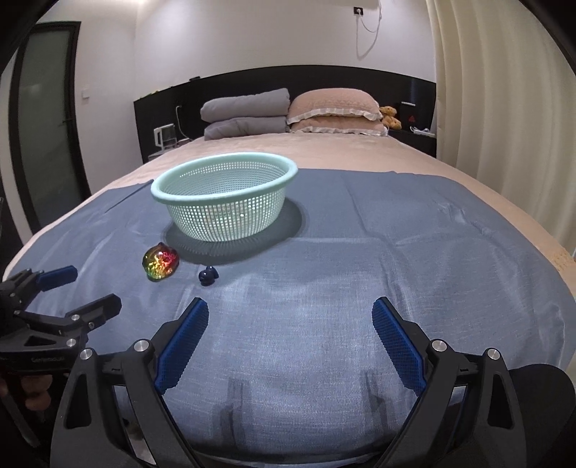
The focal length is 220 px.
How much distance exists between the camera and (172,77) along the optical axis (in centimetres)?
147.0

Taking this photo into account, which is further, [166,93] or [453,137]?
[166,93]

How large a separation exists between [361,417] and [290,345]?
0.244 feet

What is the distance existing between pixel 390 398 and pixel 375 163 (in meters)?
0.586

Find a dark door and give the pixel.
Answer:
(47, 119)

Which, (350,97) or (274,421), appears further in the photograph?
(350,97)

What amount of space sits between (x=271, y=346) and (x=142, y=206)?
0.412 metres

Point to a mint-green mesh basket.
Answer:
(223, 201)

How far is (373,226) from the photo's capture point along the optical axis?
273 mm

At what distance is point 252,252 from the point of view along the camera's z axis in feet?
0.796

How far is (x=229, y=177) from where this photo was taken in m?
0.352

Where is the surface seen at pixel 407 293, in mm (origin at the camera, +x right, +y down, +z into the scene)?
(107, 48, 173)

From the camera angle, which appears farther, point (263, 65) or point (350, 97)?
point (263, 65)

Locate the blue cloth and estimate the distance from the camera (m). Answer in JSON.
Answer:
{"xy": [324, 288], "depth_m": 0.194}

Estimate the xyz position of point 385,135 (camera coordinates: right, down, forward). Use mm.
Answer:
(650, -697, 1245)

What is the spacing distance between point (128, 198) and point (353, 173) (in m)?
0.561

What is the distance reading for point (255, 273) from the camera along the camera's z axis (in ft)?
0.705

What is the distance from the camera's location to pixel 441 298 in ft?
0.527

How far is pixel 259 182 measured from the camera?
350mm

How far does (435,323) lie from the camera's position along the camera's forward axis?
0.466 feet
